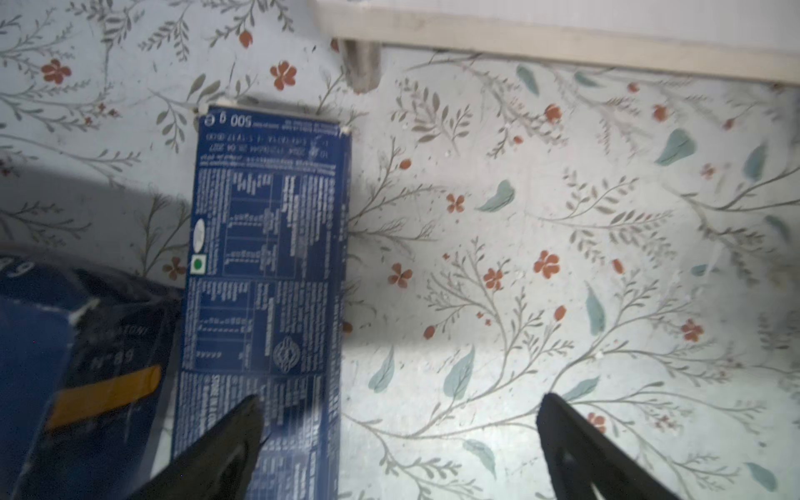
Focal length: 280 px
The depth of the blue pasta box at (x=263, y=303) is 12.8 centimetres.
